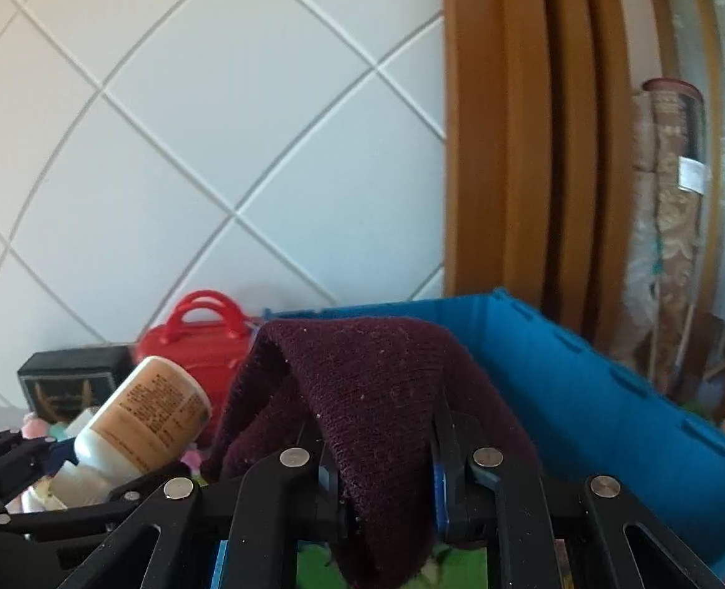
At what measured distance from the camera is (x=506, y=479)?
2.53 inches

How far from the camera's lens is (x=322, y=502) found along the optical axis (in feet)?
0.222

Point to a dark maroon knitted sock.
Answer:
[380,417]

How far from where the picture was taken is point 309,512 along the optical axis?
0.065 metres

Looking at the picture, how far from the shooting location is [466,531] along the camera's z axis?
6.1 centimetres

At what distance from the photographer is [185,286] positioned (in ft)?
1.975

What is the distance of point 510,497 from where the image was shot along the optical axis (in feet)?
0.195
